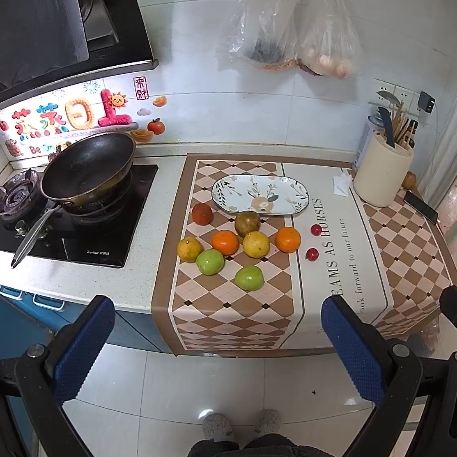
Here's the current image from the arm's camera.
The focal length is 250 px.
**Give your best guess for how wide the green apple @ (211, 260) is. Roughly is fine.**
6 cm

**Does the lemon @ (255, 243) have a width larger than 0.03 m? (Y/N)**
Y

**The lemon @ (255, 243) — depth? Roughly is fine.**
56 cm

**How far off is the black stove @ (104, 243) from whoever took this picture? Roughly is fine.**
63 cm

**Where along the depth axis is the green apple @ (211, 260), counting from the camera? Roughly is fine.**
55 cm

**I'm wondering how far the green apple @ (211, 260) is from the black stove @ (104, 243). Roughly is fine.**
30 cm

